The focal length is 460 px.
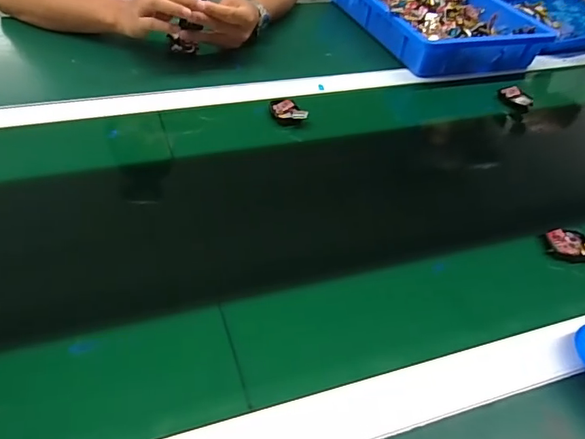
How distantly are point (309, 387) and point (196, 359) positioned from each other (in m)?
0.09

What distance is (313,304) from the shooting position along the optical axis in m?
0.45

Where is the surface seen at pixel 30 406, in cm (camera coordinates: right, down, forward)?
(-19.0, 13.5, 31.9)

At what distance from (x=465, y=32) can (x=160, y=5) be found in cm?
53.8

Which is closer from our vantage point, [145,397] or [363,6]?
[145,397]

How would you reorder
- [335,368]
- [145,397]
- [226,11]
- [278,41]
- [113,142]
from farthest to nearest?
[278,41] → [226,11] → [113,142] → [335,368] → [145,397]

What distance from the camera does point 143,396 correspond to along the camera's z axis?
34.6cm

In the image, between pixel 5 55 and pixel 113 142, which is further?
pixel 5 55

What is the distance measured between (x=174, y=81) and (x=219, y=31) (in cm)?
9.8

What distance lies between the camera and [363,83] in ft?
2.23

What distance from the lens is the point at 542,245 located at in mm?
516

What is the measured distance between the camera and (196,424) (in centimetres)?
33.3

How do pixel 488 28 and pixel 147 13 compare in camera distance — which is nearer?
pixel 147 13

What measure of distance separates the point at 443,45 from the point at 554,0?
539 millimetres

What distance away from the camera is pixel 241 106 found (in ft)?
2.00

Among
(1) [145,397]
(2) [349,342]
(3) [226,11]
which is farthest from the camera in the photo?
(3) [226,11]

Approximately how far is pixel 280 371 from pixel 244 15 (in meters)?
0.50

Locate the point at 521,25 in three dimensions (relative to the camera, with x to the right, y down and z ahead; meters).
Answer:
(0.375, -0.325, 0.797)

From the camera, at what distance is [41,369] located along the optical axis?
336 millimetres

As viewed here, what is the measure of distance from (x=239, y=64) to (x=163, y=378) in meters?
0.50

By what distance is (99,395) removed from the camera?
33.9cm

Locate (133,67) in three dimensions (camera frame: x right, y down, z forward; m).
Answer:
(-0.242, -0.230, 0.662)

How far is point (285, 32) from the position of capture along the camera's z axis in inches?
30.17
